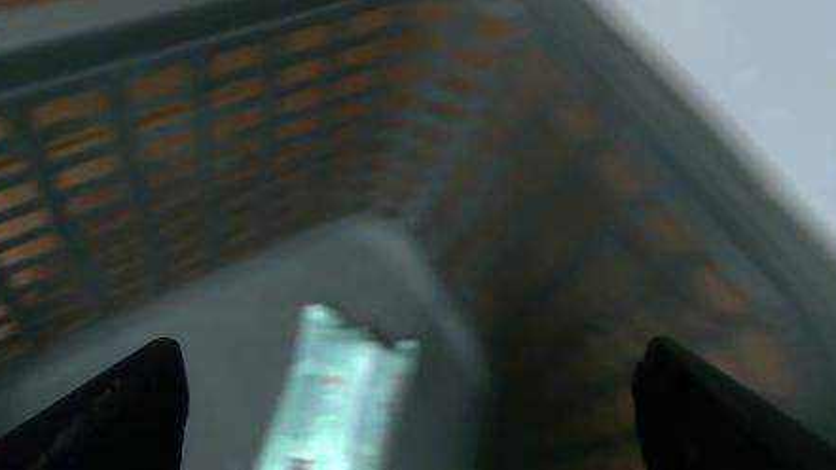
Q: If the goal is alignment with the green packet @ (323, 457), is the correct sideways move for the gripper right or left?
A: Left.
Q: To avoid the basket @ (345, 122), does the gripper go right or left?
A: Right.
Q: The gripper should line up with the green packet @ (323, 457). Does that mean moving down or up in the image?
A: Down.
